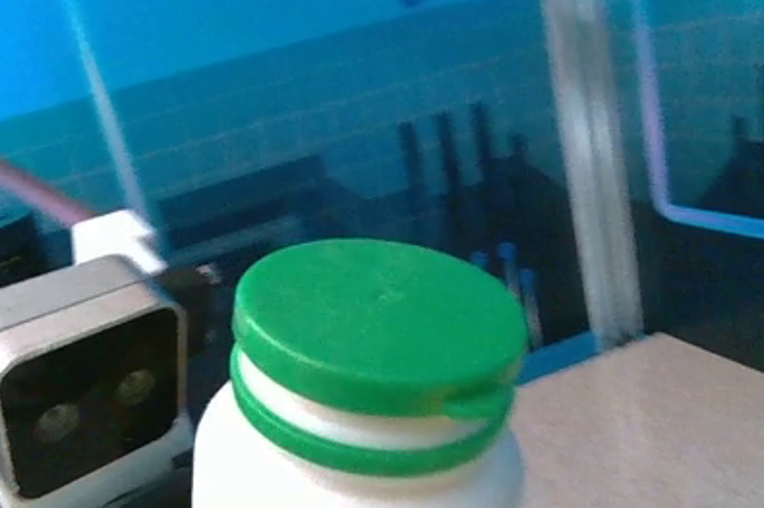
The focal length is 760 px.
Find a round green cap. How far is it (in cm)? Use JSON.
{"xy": [382, 329], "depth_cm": 9.7}
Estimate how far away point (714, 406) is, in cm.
69.7
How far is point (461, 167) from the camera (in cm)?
83.1
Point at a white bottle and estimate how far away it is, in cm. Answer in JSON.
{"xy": [360, 474], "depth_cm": 9.4}
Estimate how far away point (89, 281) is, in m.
0.16
